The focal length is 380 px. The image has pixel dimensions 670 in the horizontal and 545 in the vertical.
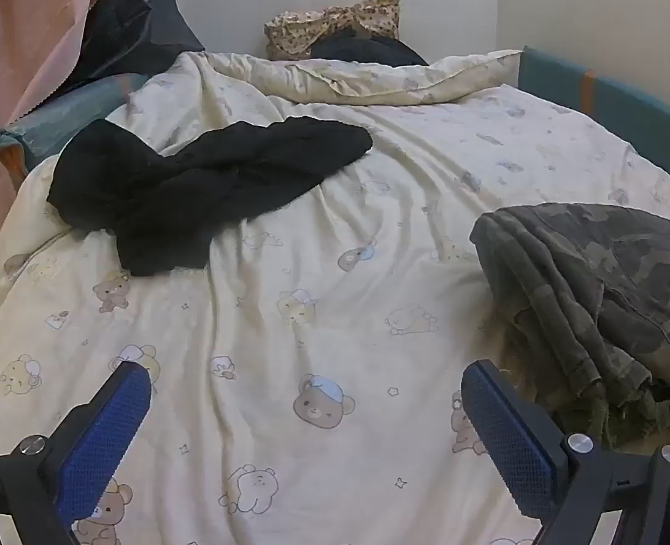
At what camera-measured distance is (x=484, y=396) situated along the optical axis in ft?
0.298

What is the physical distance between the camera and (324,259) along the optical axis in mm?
473

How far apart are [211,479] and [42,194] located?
494 mm

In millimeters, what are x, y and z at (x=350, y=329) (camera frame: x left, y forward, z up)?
(-16, 383, -58)

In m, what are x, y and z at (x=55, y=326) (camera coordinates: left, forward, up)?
(0.325, 0.352, -0.068)

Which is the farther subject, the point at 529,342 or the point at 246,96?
the point at 246,96

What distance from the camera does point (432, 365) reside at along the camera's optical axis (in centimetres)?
34.0

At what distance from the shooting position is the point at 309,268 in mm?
462

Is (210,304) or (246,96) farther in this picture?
(246,96)

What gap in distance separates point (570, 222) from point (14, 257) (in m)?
0.724

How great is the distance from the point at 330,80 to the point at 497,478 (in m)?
1.095

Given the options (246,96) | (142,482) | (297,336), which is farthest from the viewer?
(246,96)

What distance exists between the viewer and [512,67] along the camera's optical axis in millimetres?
1079

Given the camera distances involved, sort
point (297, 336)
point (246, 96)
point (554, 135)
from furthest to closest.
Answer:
point (246, 96) → point (554, 135) → point (297, 336)

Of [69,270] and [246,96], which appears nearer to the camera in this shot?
[69,270]

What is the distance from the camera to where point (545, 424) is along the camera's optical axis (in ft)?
0.235

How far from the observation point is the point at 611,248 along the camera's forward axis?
325mm

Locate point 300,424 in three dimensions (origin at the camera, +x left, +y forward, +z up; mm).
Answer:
(27, 297, -127)

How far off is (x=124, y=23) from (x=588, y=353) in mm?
1180

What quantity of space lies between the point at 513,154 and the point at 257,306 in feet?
2.103

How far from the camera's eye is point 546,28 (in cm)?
114.2

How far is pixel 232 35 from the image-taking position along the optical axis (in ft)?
4.310

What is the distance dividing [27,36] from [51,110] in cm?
24.8
